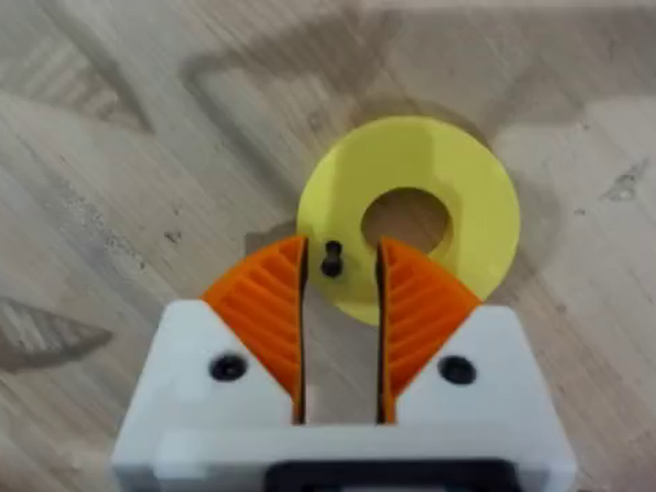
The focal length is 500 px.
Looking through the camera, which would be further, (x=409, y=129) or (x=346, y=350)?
(x=346, y=350)

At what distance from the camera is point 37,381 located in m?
0.257

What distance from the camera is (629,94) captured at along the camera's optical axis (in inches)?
7.89

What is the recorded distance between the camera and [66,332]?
247 mm

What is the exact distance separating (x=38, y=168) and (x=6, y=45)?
0.169ft

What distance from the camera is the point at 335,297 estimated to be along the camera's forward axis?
0.212 meters

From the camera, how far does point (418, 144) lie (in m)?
0.193

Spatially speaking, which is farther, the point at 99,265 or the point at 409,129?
the point at 99,265

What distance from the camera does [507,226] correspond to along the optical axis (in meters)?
0.210

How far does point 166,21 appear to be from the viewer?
0.657 feet

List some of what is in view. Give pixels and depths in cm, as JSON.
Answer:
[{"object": "tiny dark metal screw", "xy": [332, 257], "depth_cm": 20.3}, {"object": "yellow disc", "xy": [459, 178], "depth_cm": 20.8}, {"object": "tabletop", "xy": [48, 163], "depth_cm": 22.0}]

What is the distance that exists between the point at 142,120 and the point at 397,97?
10.8 centimetres

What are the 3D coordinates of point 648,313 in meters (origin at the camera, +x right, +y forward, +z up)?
(0.146, 0.228, -0.031)

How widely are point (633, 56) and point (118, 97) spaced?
21.0cm

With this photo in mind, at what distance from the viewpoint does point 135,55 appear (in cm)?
20.4

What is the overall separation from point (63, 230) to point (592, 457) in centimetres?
28.0

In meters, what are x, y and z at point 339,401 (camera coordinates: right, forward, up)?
(0.006, 0.249, -0.077)

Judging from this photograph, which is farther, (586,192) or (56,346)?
(56,346)
